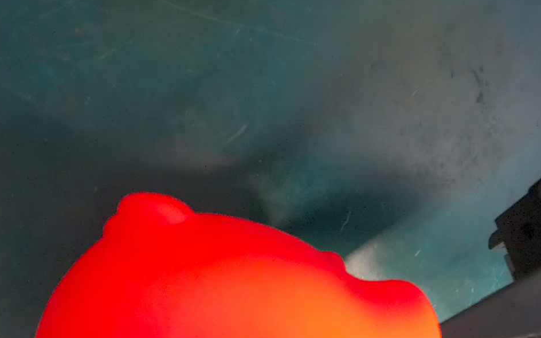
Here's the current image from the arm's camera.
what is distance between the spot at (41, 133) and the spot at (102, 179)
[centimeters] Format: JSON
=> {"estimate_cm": 2.5}
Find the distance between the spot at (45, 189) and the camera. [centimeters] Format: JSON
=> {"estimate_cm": 12.6}
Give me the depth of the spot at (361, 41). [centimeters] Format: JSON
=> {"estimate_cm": 18.3}
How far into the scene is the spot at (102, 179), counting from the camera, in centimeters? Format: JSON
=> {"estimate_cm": 13.6}
